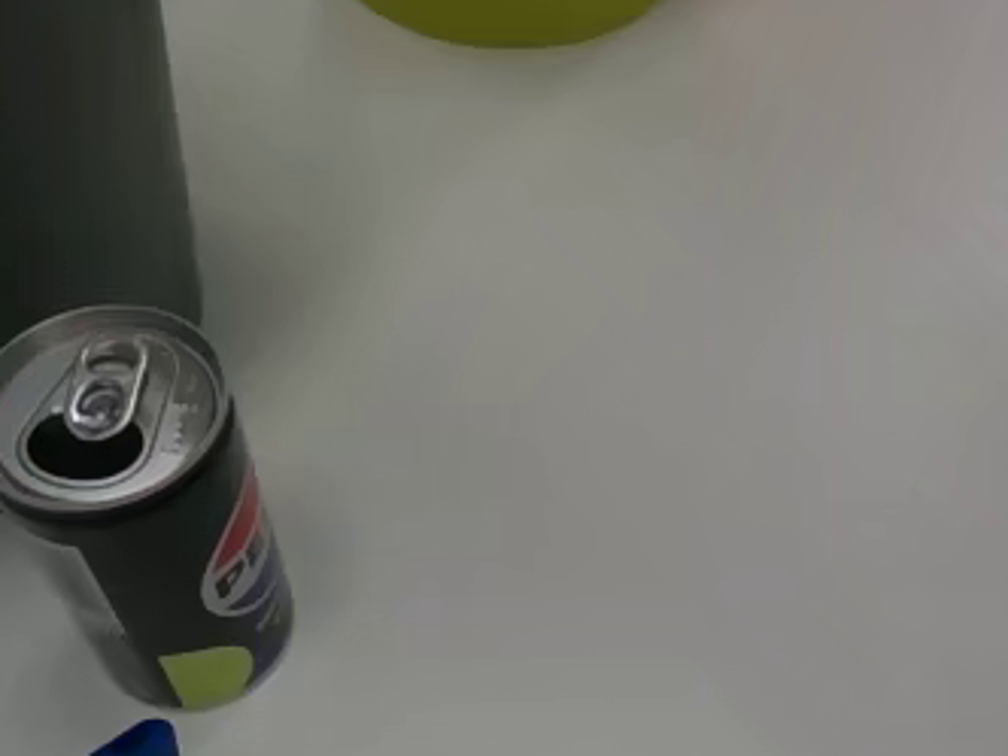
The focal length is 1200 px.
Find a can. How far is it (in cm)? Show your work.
Position in the image: (135, 469)
Edges: (39, 546), (254, 469)
Apparent span = √((254 − 39)² + (546 − 469)²) = 228 px
Real span ≈ 4.6 cm
Distance from the camera = focal length × real span ÷ apparent span = 1200 × 4.6 ÷ 228 = 24.2 cm
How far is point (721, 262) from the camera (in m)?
0.433
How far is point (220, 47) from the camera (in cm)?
47.4
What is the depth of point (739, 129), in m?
0.477
